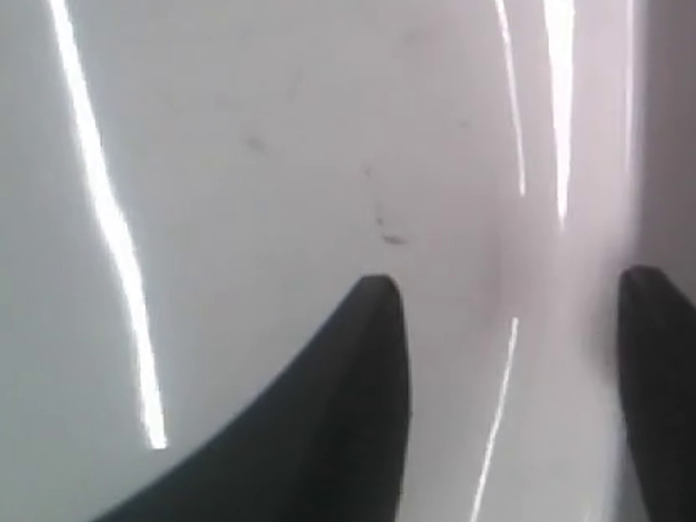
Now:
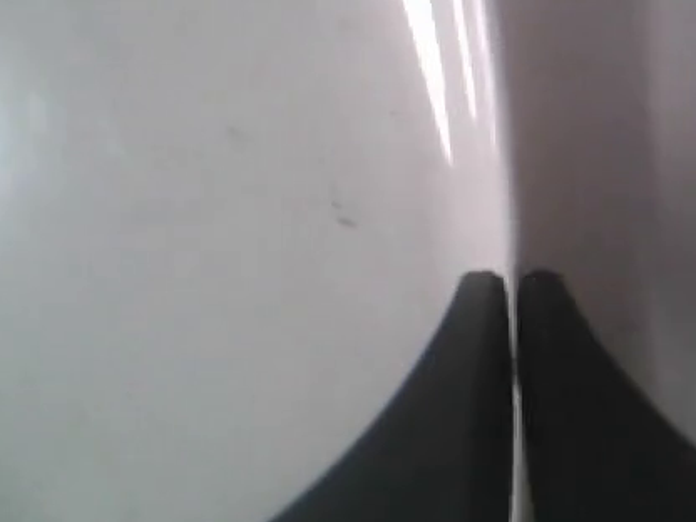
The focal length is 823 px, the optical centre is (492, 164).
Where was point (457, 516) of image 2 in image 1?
on the gripper
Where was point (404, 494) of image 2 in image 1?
on the gripper
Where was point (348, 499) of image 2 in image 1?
on the gripper
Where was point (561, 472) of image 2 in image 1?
on the gripper
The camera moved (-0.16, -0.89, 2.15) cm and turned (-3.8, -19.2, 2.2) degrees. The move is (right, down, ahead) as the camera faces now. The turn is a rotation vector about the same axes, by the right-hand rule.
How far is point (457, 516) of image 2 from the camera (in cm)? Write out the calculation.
Match in image 1: it moves with the camera, so can't triangulate
Depth ≈ 7.3 cm
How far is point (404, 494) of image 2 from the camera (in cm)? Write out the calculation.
Match in image 1: it moves with the camera, so can't triangulate
Depth ≈ 7.5 cm
